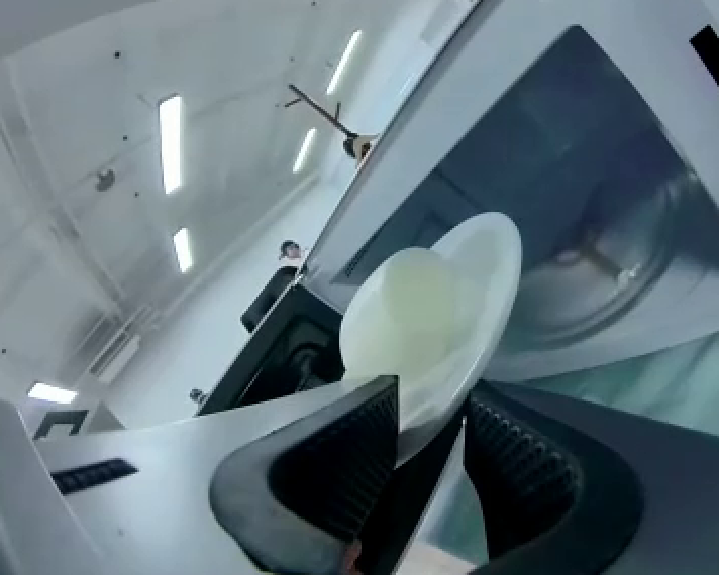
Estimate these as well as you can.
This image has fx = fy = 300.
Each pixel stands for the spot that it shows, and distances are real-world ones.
| distance the point at (697, 29) to the point at (701, 79) | 1.8 cm |
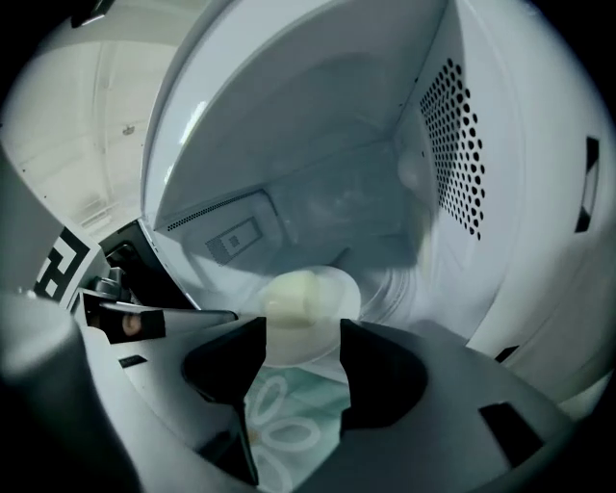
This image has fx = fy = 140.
| distance the point at (315, 231) to the white microwave at (318, 182) | 11.5 cm |
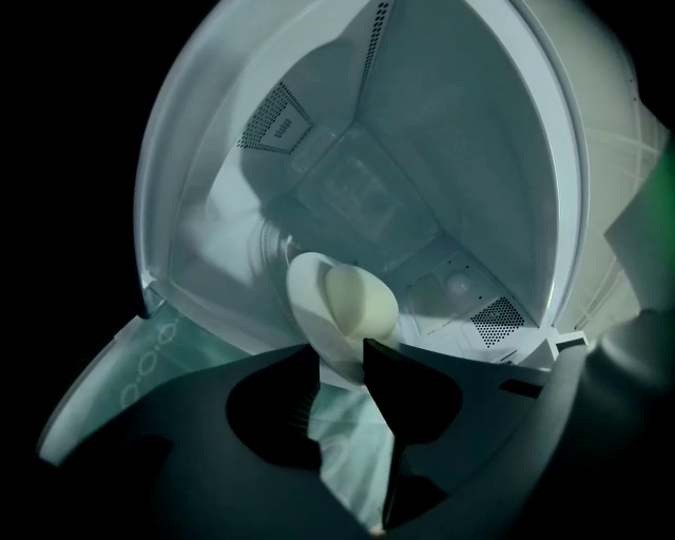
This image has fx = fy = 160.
| distance the point at (302, 121) to the point at (270, 342) | 21.7 cm |
